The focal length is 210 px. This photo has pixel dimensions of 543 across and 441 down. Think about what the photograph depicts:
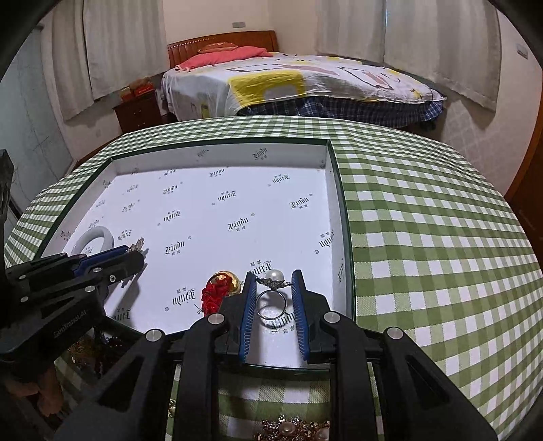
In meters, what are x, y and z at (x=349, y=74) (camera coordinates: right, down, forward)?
(0.304, -0.612, 0.628)

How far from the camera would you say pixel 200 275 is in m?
0.144

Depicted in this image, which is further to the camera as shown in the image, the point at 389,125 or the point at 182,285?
the point at 389,125

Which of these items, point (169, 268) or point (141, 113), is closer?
point (169, 268)

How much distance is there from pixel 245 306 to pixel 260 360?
0.045 m

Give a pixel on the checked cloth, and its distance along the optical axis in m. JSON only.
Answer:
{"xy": [441, 237], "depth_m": 0.154}

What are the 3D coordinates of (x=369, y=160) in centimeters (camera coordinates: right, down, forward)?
(12.6, -8.8, 24.5)

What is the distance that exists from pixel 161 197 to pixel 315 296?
20.0cm

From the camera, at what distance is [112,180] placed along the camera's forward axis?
0.254m

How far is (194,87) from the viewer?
0.631 metres

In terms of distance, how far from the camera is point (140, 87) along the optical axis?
1.393 meters

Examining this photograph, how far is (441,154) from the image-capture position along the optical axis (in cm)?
30.0

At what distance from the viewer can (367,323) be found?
11.5cm

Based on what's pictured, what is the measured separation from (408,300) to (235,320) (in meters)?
0.122

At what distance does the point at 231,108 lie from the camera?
42.7cm

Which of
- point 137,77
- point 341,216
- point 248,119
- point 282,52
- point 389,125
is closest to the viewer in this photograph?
point 341,216

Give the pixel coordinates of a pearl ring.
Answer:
(272, 299)

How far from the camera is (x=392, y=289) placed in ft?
0.421

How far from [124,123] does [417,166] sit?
2299 millimetres
